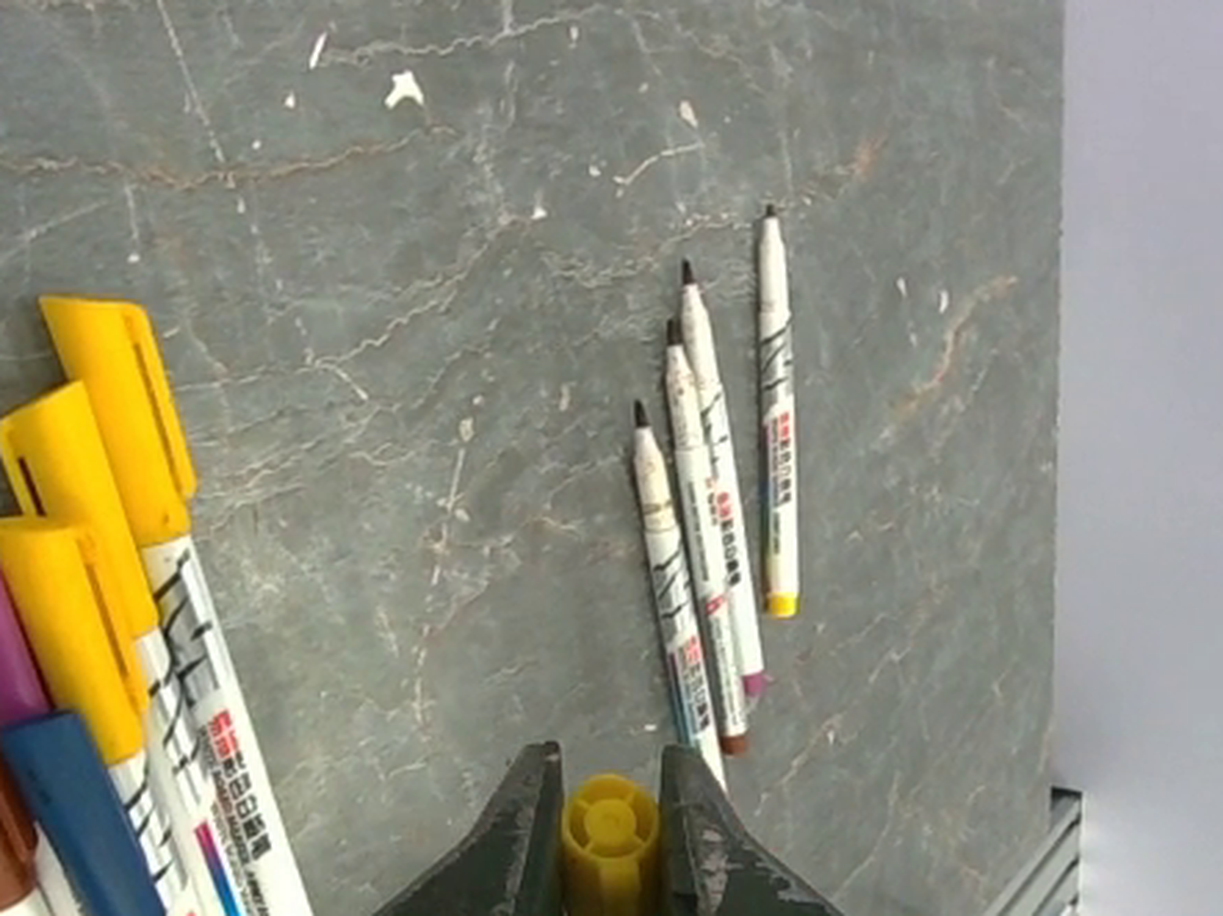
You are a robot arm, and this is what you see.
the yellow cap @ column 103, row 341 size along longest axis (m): 0.04
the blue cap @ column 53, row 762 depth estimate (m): 0.16
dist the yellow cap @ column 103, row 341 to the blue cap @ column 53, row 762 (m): 0.07
